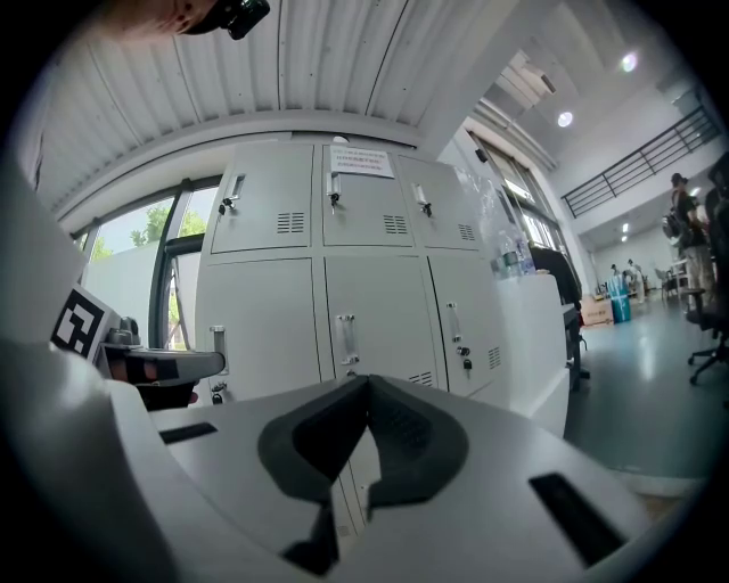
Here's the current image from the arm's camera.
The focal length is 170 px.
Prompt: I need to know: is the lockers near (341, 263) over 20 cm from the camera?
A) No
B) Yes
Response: B

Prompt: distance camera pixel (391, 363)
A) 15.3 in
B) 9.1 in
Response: A

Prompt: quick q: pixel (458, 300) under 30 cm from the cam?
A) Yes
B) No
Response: B

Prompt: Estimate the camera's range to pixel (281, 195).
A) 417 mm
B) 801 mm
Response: A

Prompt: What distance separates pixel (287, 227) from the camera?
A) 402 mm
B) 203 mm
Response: A

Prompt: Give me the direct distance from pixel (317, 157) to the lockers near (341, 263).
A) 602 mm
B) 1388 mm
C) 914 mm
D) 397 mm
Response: D

